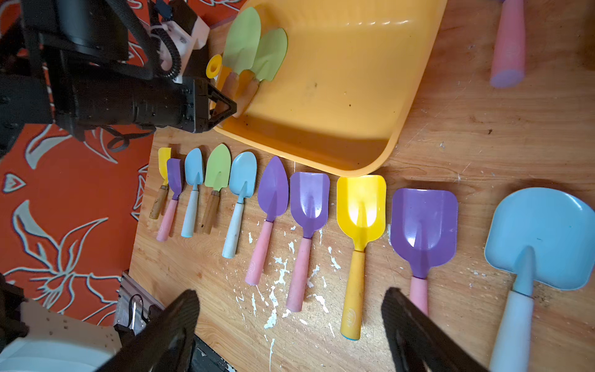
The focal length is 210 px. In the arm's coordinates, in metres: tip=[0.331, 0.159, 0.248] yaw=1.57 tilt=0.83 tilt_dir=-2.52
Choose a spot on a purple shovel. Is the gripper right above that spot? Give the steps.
Purple shovel: pixel (424, 210)
Where the gripper would land: (383, 249)
Error right in the image: about 0.054 m
Error up in the image: about 0.048 m
Image right, in the arm's axes = (cos(yaw), sin(yaw)) = (cos(1.57), sin(1.57)) = (0.001, 1.000)
Image up, in the arm's axes = (-sin(yaw), cos(yaw)) = (-1.000, 0.001)
Move = error right * image right + error up * image up = 0.054 * (0.001, 1.000) + 0.048 * (-1.000, 0.001) = (-0.048, 0.054) m
Target = tip + move = (0.331, 0.159) + (-0.048, 0.054) = (0.283, 0.213) m
Distance to move = sqrt((-0.048)^2 + 0.054^2) = 0.072 m
Lined up (within 0.02 m)? 0.072 >= 0.02, so no
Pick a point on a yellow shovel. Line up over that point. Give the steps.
Yellow shovel: pixel (360, 191)
Where the gripper would land: (383, 249)
Error right in the image: about -0.022 m
Error up in the image: about 0.074 m
Image right, in the arm's axes = (cos(yaw), sin(yaw)) = (cos(1.57), sin(1.57)) = (0.001, 1.000)
Image up, in the arm's axes = (-sin(yaw), cos(yaw)) = (-1.000, 0.001)
Move = error right * image right + error up * image up = -0.022 * (0.001, 1.000) + 0.074 * (-1.000, 0.001) = (-0.074, -0.022) m
Target = tip + move = (0.331, 0.159) + (-0.074, -0.022) = (0.257, 0.137) m
Distance to move = sqrt((-0.074)^2 + (-0.022)^2) = 0.077 m
Lined up already (within 0.02 m)? 0.077 >= 0.02, so no
